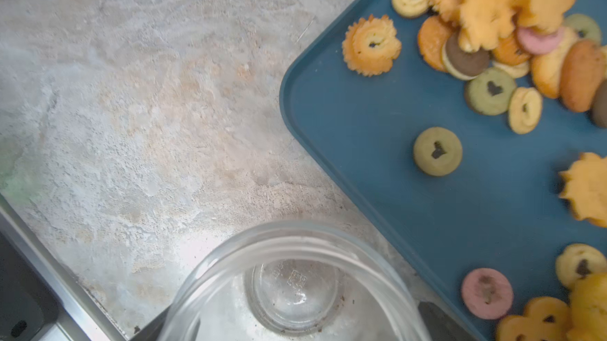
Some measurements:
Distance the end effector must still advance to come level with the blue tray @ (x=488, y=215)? The blue tray: 0.072 m.
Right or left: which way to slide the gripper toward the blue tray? I'm going with right.
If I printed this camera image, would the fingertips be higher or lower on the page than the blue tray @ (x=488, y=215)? The fingertips are lower in the camera image.
